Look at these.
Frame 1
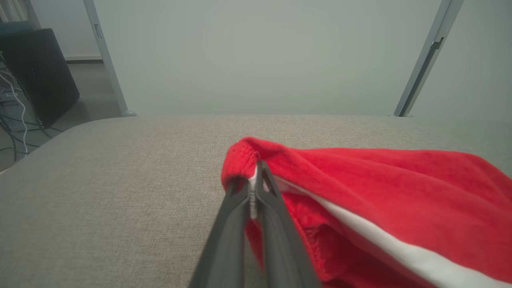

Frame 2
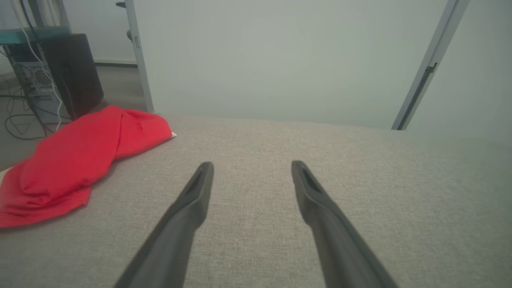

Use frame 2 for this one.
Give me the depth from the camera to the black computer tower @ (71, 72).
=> 106.4 cm
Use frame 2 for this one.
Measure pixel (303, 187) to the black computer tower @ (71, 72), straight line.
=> 153.0 cm
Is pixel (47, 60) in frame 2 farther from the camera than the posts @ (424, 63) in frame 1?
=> Yes
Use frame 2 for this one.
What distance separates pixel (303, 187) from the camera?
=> 8.3 cm
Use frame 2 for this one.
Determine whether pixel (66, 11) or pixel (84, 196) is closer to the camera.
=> Pixel (84, 196)
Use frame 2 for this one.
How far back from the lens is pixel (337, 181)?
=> 27.0 cm
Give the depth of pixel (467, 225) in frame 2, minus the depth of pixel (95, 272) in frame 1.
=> 7.8 cm
